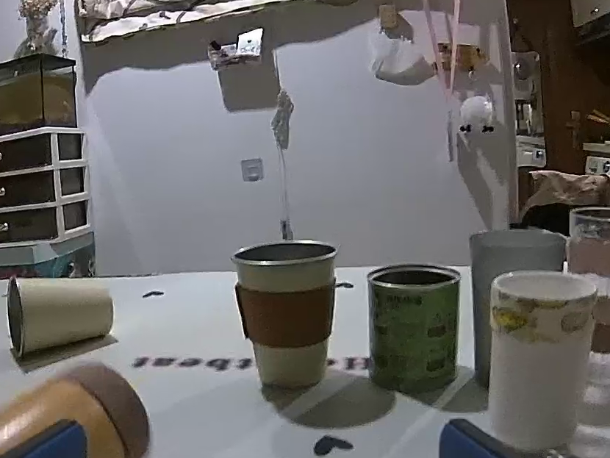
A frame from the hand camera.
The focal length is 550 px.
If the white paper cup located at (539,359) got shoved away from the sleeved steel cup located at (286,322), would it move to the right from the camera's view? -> Yes.
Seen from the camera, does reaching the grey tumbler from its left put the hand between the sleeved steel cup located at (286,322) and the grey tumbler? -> Yes.
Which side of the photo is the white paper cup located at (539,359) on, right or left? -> Right.
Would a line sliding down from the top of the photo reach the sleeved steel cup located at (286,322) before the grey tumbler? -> No.
